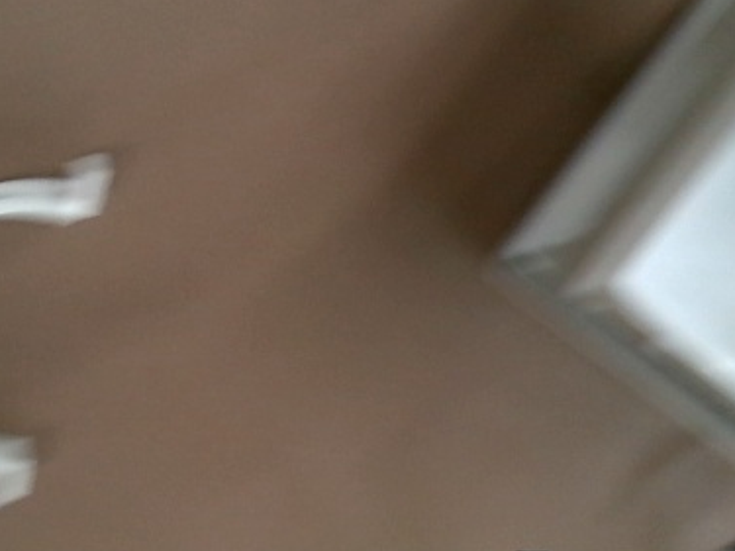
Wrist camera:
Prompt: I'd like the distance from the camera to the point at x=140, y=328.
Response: About 43.3 centimeters

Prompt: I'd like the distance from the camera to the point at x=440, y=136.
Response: About 47.3 centimeters

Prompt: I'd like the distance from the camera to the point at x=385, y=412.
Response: About 54.2 centimeters

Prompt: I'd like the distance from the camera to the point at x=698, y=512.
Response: About 79.1 centimeters

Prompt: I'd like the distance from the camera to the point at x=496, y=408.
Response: About 59.3 centimeters

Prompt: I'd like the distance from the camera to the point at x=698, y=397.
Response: About 39.0 centimeters

